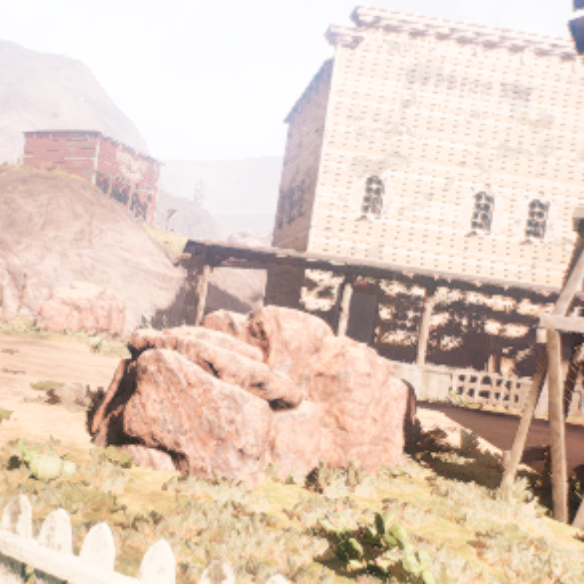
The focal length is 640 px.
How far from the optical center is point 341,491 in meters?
7.24

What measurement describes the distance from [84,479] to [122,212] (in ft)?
103

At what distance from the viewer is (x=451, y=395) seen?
20.0m

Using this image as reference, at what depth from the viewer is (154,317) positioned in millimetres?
30907

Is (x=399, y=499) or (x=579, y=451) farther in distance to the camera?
(x=579, y=451)

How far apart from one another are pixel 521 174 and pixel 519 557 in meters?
20.7

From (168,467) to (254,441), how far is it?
3.48 feet

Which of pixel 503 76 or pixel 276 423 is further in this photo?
pixel 503 76

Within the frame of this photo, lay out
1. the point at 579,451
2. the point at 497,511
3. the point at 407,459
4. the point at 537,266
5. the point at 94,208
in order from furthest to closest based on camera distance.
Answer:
1. the point at 94,208
2. the point at 537,266
3. the point at 579,451
4. the point at 407,459
5. the point at 497,511

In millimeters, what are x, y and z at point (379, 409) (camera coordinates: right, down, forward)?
(1083, 1550, 8560)

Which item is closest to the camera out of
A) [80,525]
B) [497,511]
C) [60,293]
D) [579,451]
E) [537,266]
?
[80,525]

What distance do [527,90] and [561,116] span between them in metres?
1.55

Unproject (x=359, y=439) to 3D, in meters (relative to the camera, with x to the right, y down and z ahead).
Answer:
(0.82, 1.91, 8.39)

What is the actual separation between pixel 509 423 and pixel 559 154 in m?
12.0

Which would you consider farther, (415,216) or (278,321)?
(415,216)

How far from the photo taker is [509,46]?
24.6 meters

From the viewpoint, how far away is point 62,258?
31728 mm

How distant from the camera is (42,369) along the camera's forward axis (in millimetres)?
13530

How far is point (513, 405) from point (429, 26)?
13.3 metres

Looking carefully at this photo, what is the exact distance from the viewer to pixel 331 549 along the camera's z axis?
561 cm

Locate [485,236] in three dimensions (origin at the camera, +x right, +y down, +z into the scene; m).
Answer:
(6.70, -1.94, 24.47)

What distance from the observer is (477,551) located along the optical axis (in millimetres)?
6234

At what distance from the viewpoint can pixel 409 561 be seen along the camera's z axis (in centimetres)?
492
